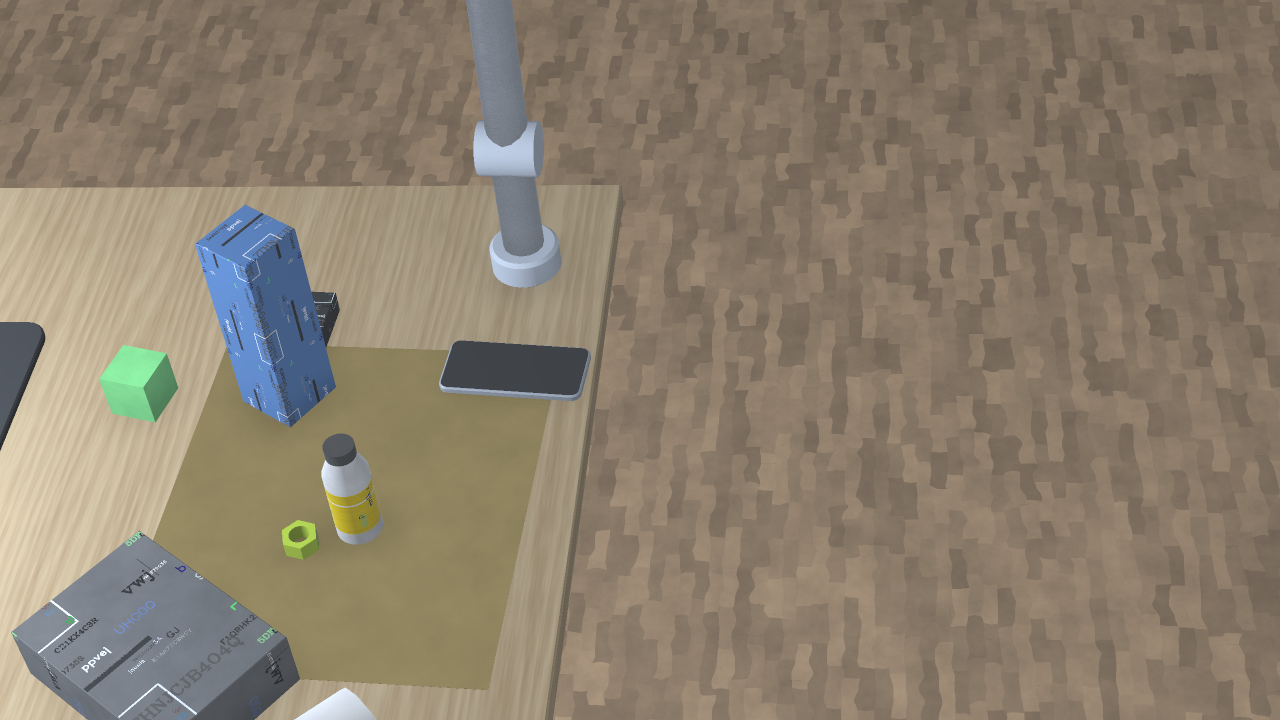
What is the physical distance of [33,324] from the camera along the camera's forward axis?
2185 mm

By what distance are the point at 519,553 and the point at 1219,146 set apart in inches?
81.12

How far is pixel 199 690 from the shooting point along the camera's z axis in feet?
5.740

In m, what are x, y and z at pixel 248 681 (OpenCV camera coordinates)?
(-0.344, 0.283, 1.769)

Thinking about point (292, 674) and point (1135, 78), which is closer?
point (292, 674)

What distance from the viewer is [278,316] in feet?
6.469

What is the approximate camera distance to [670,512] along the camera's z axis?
303.5 cm

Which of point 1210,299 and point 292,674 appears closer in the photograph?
point 292,674

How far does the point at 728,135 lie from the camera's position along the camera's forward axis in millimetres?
3669

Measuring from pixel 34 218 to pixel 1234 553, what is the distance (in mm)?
1716

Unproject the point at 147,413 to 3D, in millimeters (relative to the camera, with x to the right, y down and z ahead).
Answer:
(-507, 55, 2072)

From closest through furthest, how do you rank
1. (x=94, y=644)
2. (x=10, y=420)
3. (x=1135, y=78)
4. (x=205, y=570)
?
(x=94, y=644)
(x=205, y=570)
(x=10, y=420)
(x=1135, y=78)

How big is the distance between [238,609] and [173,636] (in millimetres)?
61

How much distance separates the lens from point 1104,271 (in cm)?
333.7

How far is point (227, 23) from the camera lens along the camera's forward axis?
4.046 m

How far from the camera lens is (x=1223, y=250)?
335.2cm

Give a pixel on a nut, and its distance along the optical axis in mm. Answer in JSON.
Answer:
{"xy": [297, 533], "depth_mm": 1945}

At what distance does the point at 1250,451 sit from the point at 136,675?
6.122 ft

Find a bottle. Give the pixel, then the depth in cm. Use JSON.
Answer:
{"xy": [350, 491], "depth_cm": 188.6}
